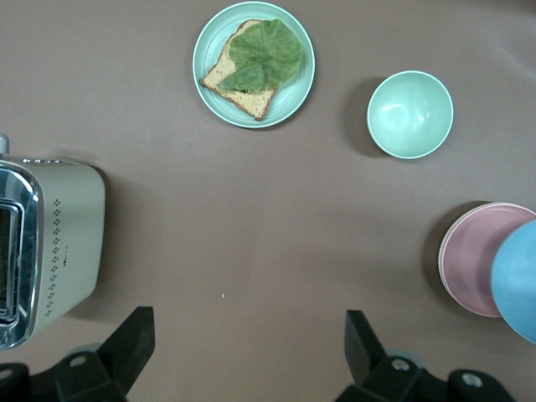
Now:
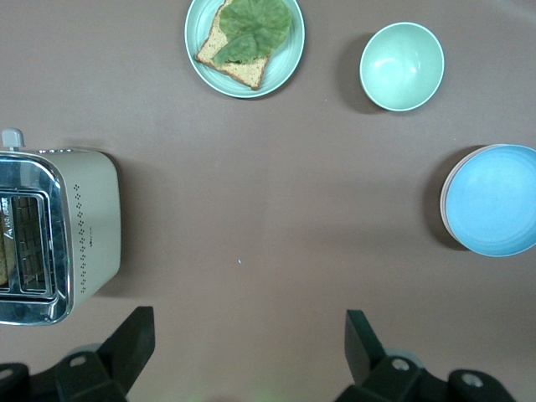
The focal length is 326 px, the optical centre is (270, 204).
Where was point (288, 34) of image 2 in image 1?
[298, 69]
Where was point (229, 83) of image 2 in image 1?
[232, 111]
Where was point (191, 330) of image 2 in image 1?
[162, 364]
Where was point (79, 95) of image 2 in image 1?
[77, 105]
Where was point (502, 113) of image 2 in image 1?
[508, 171]
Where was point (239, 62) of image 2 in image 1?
[244, 91]
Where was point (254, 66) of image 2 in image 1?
[259, 97]
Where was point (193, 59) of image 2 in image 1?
[199, 83]
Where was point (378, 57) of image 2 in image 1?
[387, 102]
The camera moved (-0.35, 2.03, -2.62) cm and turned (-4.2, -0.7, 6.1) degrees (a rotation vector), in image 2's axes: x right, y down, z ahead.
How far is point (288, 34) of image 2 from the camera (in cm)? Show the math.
Match in image 1: (298, 69)
Lens distortion: small
Without the rotation = (298, 69) rotated by (4.2, 0.7, -6.1) degrees = (287, 37)
Parallax in y = 37 − 34 = 3 px, too small to triangulate
Depth by eye ≈ 54.2 cm
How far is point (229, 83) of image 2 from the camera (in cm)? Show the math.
Match in image 1: (232, 111)
Lens distortion: small
Without the rotation = (232, 111) rotated by (4.2, 0.7, -6.1) degrees = (224, 89)
Parallax in y = 89 − 83 = 6 px, too small to triangulate
Depth by eye ≈ 56.1 cm
